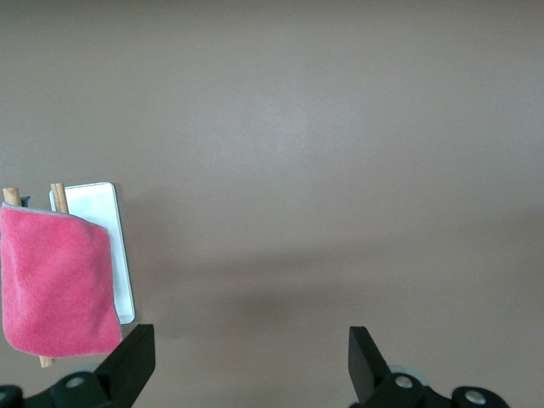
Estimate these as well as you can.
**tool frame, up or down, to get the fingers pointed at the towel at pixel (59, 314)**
down

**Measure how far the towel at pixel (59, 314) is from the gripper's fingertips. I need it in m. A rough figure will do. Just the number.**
0.40

